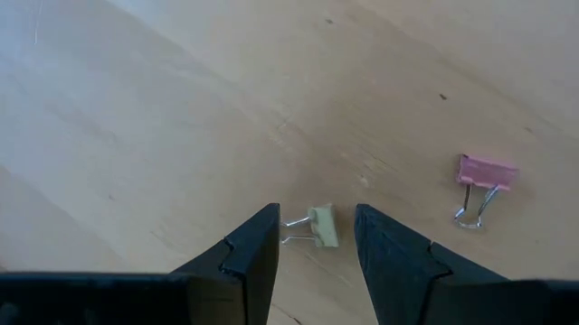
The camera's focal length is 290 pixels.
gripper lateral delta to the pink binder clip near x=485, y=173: 5.4 cm to the right.
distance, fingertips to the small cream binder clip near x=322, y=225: 0.3 cm.
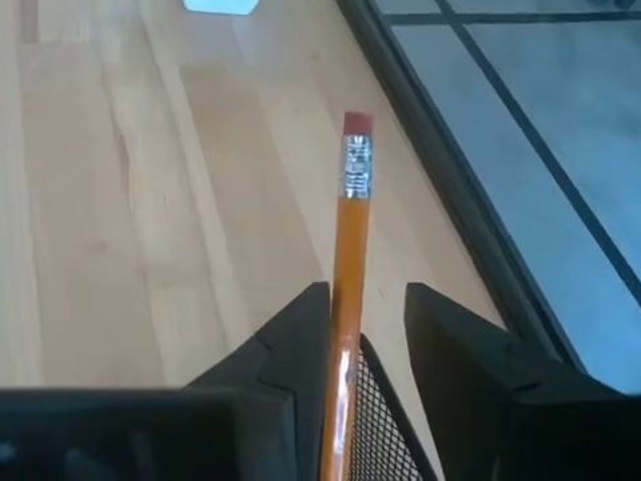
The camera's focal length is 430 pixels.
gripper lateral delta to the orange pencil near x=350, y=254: 0.4 cm to the left.
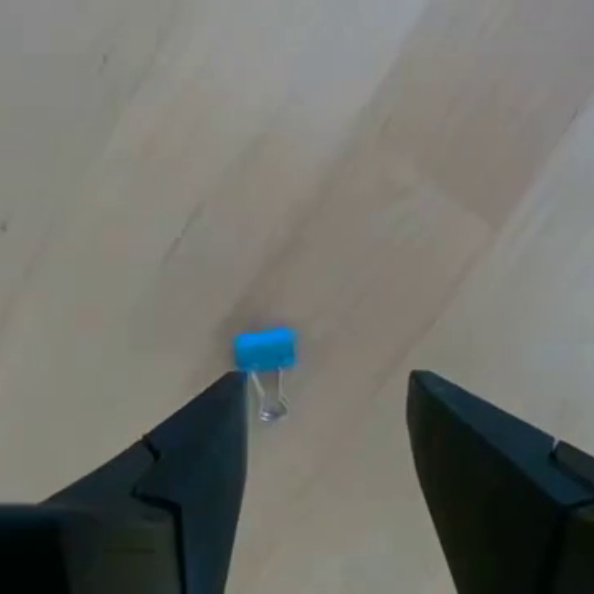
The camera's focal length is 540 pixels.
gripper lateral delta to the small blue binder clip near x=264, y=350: 1.0 cm to the left.
